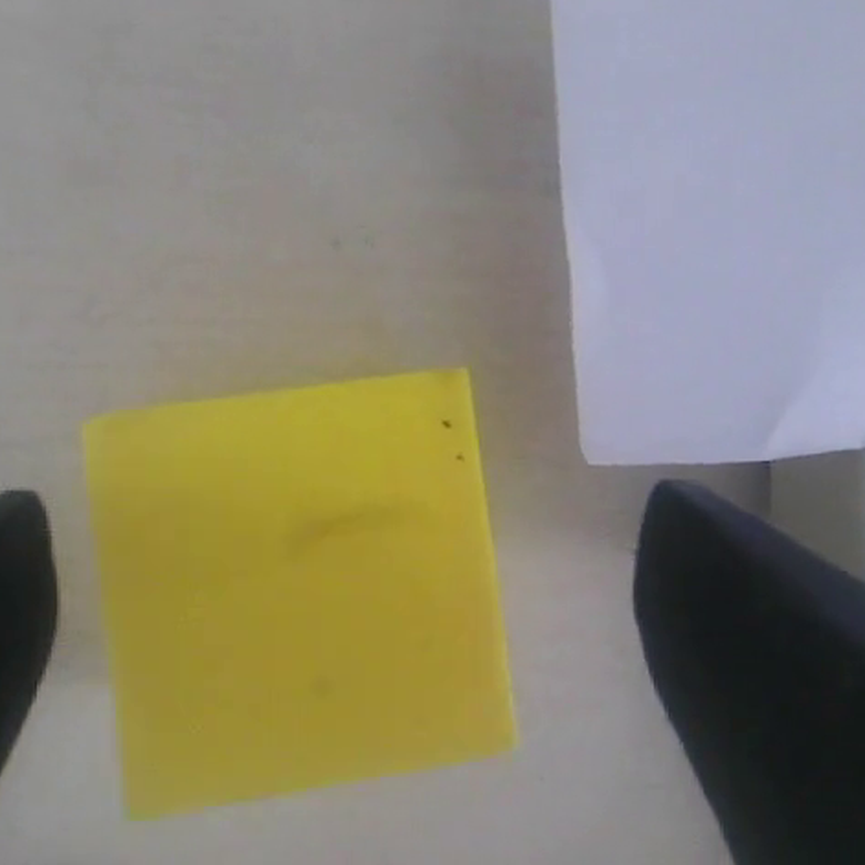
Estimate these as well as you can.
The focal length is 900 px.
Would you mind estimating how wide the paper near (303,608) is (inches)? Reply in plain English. Roughly 2.2 in.
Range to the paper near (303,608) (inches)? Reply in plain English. 5.2 in or so.
